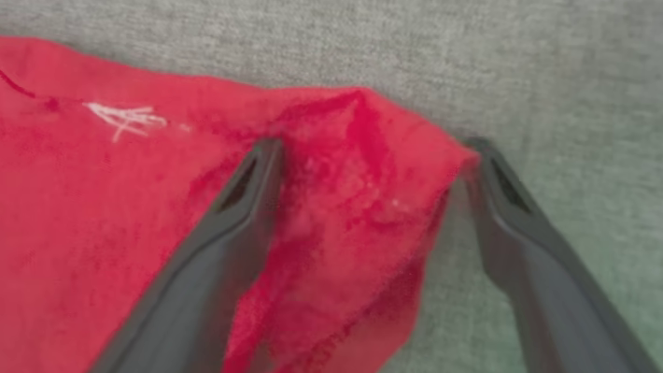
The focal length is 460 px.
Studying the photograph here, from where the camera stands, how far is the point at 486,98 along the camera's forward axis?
0.092 meters

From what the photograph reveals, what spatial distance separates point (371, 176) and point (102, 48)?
0.078m

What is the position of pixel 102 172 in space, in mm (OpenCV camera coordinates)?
(-57, -4, 118)

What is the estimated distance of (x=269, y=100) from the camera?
0.104 m

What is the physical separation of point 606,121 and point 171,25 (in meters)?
0.102

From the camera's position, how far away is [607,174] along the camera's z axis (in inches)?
3.44

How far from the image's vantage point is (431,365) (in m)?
0.099

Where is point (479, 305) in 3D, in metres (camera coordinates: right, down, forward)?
(0.031, 0.024, 0.096)

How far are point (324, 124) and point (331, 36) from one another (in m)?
0.020

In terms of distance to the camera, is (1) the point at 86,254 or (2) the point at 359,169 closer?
(2) the point at 359,169

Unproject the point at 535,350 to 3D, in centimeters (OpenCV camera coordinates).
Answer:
(3.1, 2.5, 7.1)

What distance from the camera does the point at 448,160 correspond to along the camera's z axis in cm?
8.5

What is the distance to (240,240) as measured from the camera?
0.083 metres

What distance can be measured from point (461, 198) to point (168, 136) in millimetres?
71

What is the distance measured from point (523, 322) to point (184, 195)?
0.079 metres

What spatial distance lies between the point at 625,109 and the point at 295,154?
7.0 cm

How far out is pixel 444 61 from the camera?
9.4 centimetres

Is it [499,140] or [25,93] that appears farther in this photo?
[25,93]

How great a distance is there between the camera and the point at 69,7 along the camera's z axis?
0.395ft

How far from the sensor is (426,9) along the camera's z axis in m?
0.095

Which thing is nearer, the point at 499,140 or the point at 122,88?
the point at 499,140
